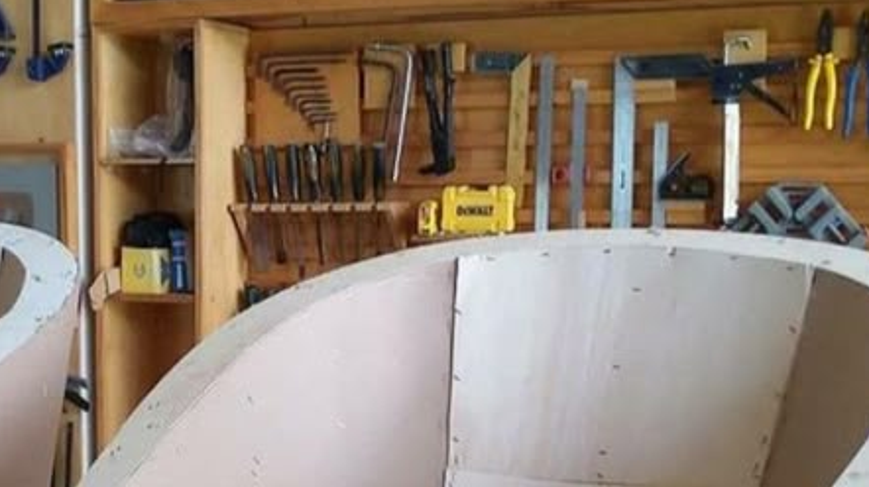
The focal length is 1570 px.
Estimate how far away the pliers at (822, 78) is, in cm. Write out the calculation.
Edge pixels: (824, 9), (818, 130)
Physical span parallel to the image plane ≈ 22.6 cm
Span in the image = √((824 - 818)² + (130 - 9)²) = 121 px
Distance = focal length · physical span / span in the image = 1570 · 22.6 / 121 = 293.2 cm
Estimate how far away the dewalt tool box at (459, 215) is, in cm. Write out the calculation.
Edge pixels: (416, 212), (516, 211)
Physical span parallel to the image plane ≈ 20.8 cm
Span in the image = √((516 - 416)² + (212 - 211)²) = 100 px
Distance = focal length · physical span / span in the image = 1570 · 20.8 / 100 = 326.6 cm
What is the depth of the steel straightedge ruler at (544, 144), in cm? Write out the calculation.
Edge pixels: (546, 57), (540, 232)
Physical span parallel to the image plane ≈ 35.7 cm
Span in the image = √((546 - 540)² + (232 - 57)²) = 175 px
Distance = focal length · physical span / span in the image = 1570 · 35.7 / 175 = 320.3 cm
